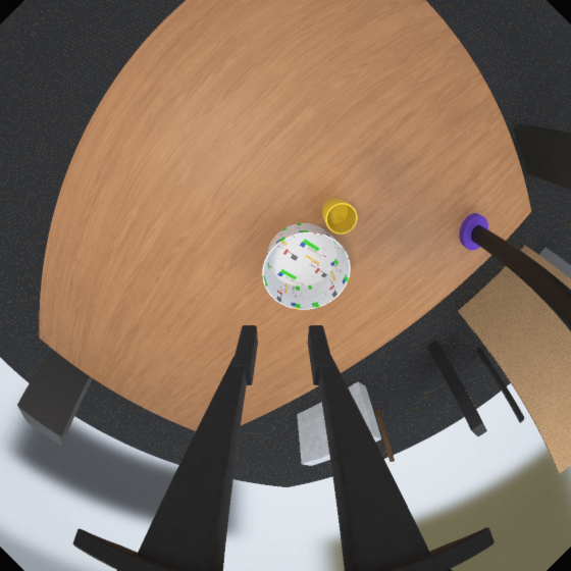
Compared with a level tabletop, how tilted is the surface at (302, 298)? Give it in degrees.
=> 84°
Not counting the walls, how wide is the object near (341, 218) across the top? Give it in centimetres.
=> 5.0 centimeters
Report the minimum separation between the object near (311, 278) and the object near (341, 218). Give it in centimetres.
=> 0.7 centimeters
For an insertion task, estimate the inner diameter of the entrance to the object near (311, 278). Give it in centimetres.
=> 14.9 centimeters
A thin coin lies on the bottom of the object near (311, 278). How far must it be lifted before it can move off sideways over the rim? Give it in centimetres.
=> 6.7 centimeters
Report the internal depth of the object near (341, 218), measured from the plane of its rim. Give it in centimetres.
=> 4.2 centimeters
